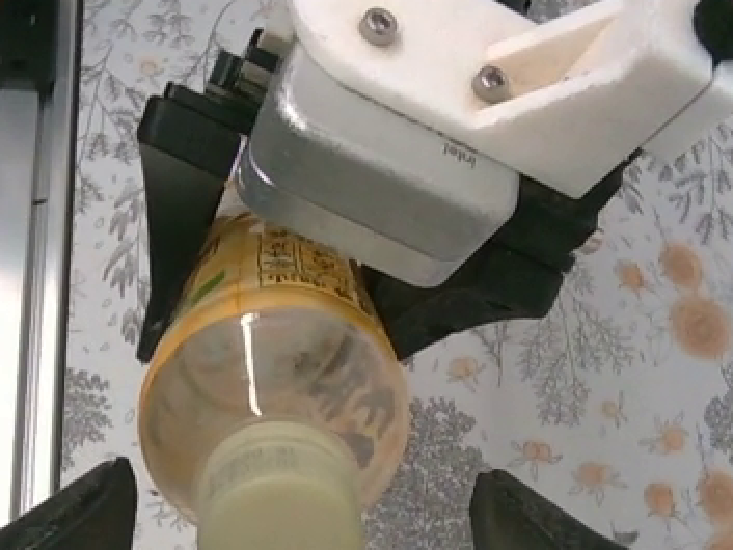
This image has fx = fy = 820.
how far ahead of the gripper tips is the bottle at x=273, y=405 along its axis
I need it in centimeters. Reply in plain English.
Ignoring sideways offset, the bottle at x=273, y=405 is ahead of the fingertips along the gripper's pointing direction by 1.7cm.
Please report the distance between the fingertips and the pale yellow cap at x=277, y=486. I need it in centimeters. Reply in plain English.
Measured from the fingertips, the pale yellow cap at x=277, y=486 is 1.3cm away.
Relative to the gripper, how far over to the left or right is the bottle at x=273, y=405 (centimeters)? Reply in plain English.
The lateral move that lines the hand up with the bottle at x=273, y=405 is 0.6cm left.
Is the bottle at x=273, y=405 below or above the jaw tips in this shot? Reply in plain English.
In the shot, the bottle at x=273, y=405 is above the jaw tips.
